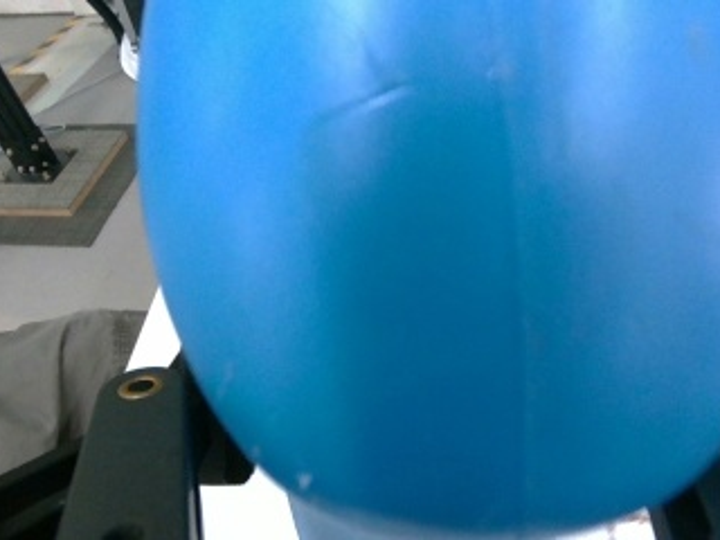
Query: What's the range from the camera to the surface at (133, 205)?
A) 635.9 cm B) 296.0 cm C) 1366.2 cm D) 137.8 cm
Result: D)
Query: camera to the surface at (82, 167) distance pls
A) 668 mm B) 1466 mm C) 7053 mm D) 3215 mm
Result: B)
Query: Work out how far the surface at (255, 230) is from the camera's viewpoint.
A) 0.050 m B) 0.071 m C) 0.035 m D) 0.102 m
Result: A)
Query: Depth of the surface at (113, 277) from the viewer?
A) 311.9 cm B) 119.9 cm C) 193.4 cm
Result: B)
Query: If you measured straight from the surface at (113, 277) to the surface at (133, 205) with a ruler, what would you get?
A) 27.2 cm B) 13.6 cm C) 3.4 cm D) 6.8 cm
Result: A)
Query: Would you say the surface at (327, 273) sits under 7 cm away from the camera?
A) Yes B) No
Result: A)
